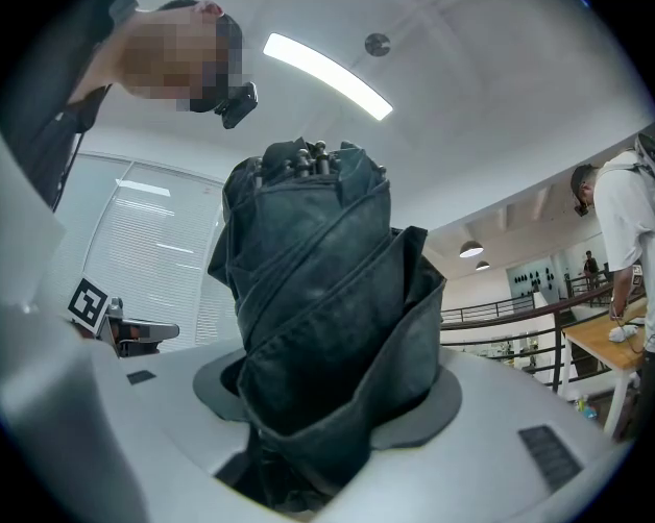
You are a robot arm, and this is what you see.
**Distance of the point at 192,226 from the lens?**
3.4 ft.

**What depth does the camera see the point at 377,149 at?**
6.4 ft.

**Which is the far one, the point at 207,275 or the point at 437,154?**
The point at 437,154.

